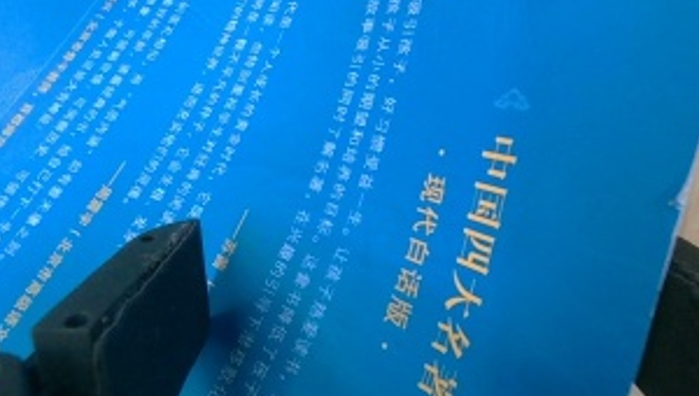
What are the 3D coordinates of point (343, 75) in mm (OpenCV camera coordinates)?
(-1, -25, 103)

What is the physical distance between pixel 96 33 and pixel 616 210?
0.13 m

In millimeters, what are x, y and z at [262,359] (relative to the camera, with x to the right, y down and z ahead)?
(-15, 28, 86)

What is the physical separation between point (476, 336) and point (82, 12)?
5.36 inches

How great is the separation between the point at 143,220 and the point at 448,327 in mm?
65

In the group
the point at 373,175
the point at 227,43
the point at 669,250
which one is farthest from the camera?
the point at 227,43

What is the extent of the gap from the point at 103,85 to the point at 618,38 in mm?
113

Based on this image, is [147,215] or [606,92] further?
[147,215]

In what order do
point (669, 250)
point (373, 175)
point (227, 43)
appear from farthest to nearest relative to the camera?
point (227, 43)
point (373, 175)
point (669, 250)

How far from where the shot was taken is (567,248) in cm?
7.6

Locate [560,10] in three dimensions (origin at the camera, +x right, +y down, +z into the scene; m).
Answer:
(0.036, -0.032, 0.087)

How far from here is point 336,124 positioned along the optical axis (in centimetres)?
9.9

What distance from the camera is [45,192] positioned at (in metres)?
0.11

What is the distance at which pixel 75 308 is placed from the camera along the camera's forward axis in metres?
0.06

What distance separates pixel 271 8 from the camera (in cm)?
11.8

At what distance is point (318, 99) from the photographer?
10.3cm

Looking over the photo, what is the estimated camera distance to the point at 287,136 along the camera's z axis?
10.2 cm

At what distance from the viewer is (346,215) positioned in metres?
0.09

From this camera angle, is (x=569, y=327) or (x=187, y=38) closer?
(x=569, y=327)

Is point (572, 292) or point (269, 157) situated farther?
point (269, 157)

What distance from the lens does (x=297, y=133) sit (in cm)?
10.1
